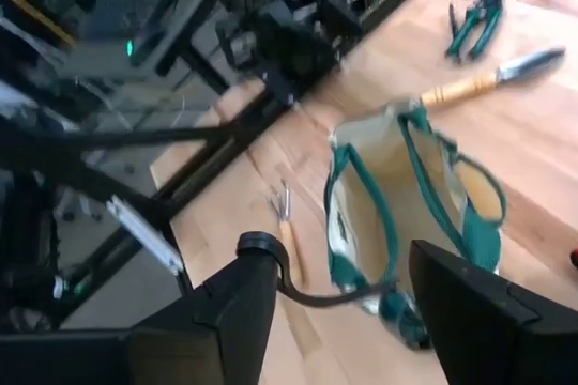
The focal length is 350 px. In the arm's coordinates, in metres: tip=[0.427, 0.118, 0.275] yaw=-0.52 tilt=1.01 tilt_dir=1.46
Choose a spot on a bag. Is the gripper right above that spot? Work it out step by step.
Bag: pixel (432, 198)
Where the gripper would land: (493, 347)
Offset right in the picture ≈ -0.002 m
Offset up in the picture ≈ 0.092 m
Picture right, in the arm's axes = (cos(yaw), sin(yaw)) = (cos(-0.52), sin(-0.52)) = (0.868, -0.497)
Picture up, in the arm's axes = (-sin(yaw), cos(yaw)) = (0.497, 0.868)
Move = offset right * picture right + offset up * picture up = -0.002 * (0.868, -0.497) + 0.092 * (0.497, 0.868) = (0.044, 0.081) m
Goal = tip + move = (0.427, 0.118) + (0.044, 0.081) = (0.471, 0.199) m
Length of the move = sqrt(0.044^2 + 0.081^2) = 0.092 m
Lined up (within 0.02 m)? 0.092 >= 0.02, so no
